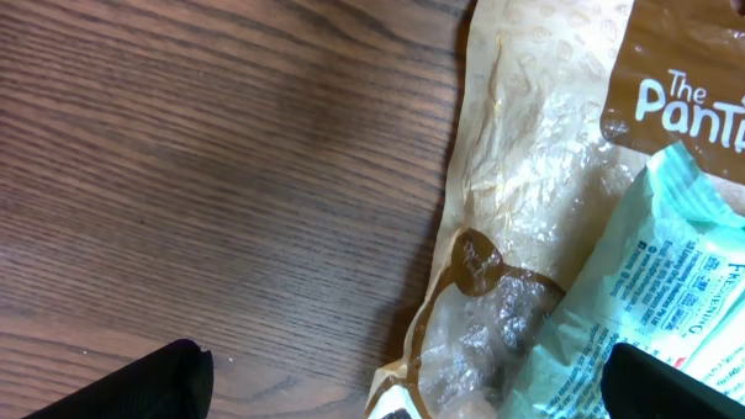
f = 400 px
- I need the offset from my fingertips to the teal packet along my own left/right, up/down and forward/back axes. Reply in plain English.
- Relative to the gripper's fingertips, the teal packet is positioned 6.8 centimetres right, 2.2 centimetres up and 0.7 centimetres forward.
